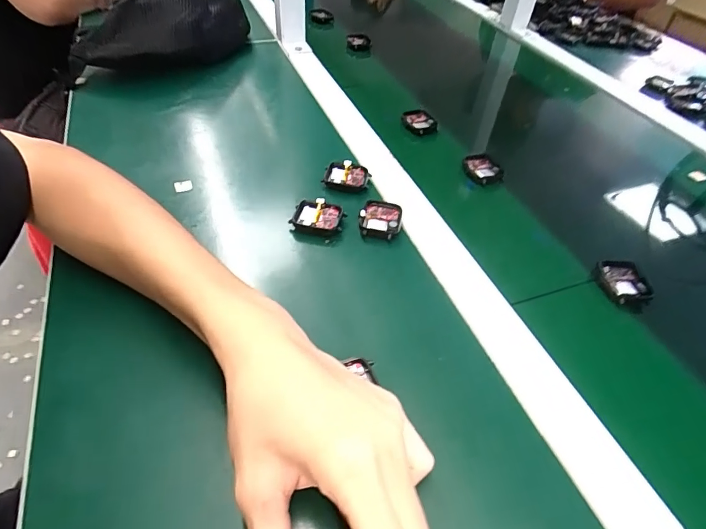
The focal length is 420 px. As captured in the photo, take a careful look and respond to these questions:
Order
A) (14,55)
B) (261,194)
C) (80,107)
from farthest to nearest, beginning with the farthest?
(14,55), (261,194), (80,107)

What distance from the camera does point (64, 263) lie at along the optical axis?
13.08 inches

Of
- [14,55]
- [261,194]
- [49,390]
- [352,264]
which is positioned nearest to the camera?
[49,390]

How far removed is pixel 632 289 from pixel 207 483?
1.190 feet

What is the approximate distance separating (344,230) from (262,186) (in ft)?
1.068

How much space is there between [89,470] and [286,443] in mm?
135

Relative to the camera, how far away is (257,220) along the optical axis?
0.707 m

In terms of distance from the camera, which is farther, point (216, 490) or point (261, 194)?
point (261, 194)

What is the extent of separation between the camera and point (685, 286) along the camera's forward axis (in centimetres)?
80.0

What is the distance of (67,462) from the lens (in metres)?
0.248

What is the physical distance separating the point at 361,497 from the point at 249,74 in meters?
0.577

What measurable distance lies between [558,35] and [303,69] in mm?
485

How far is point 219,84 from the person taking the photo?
599 millimetres

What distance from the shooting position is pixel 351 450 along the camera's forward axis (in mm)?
188

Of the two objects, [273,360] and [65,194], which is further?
[65,194]

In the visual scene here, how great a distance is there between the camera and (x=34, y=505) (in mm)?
233

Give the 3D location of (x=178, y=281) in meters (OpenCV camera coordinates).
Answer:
(-0.107, 0.010, 0.262)

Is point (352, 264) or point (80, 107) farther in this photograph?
point (80, 107)

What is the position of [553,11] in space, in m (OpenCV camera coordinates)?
(0.393, -0.497, 0.832)

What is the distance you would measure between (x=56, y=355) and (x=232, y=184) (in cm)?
41.9

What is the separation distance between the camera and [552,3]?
2.822ft

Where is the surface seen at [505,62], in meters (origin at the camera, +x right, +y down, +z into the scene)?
(0.296, -0.394, 0.828)

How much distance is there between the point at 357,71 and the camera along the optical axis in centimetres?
77.9
